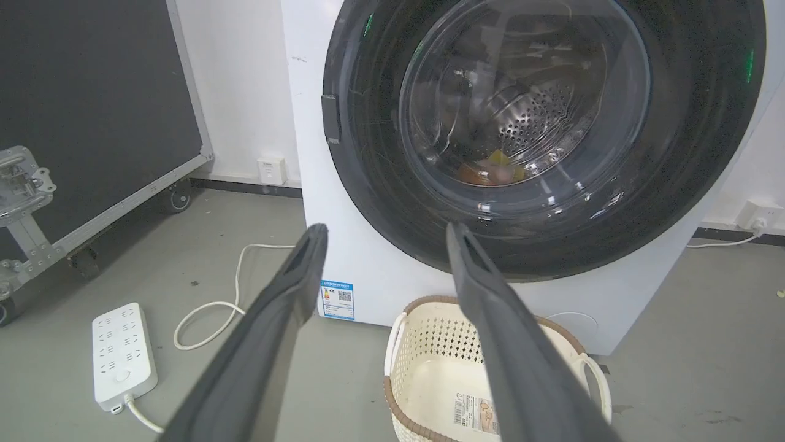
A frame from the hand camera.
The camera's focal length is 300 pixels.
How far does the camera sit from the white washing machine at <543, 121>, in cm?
Around 42 cm
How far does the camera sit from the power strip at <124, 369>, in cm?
Around 54 cm
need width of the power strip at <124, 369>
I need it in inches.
Around 4 in
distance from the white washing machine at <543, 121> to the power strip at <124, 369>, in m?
Around 0.84 m
